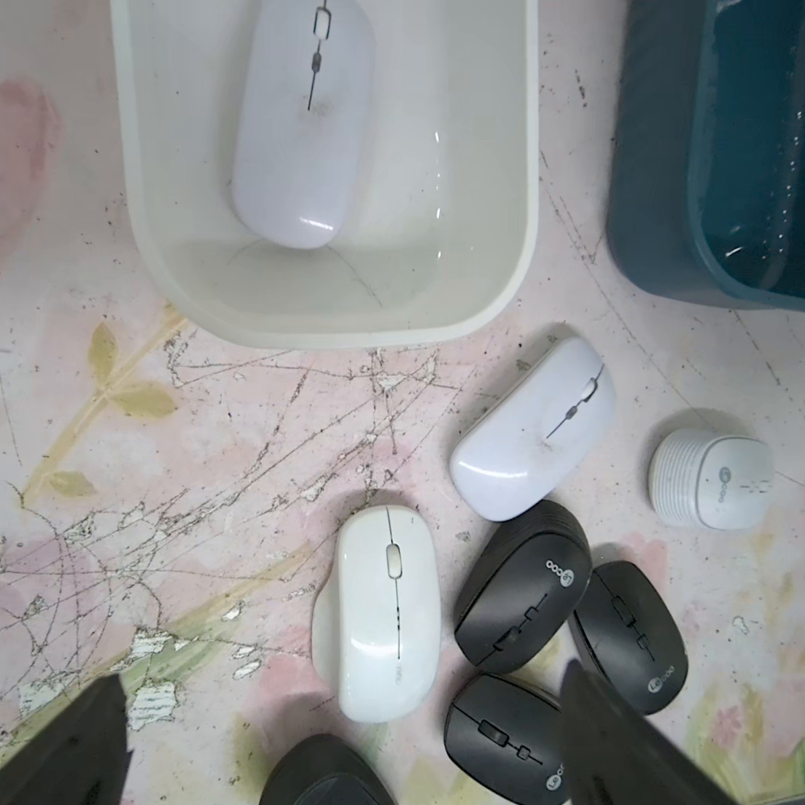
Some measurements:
Is the gripper lined up with the shiny white oval mouse at 523,448 to within 5 cm? (Y/N)
Answer: N.
How far apart sideways are the gripper tips and the black mouse at 528,575, and in what direction? Report lengths in cm. Just the number. Count right as positive.
Answer: +10.0
How far forward along the gripper's pointing direction does the white plastic tub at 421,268 sit relative to the gripper's fingertips? Report lengths in cm. Just the number.
Answer: 20.9
How far ahead along the tool axis is the black mouse at 528,575 from the TCP? Report lengths in cm. Just the number.
Answer: 14.3
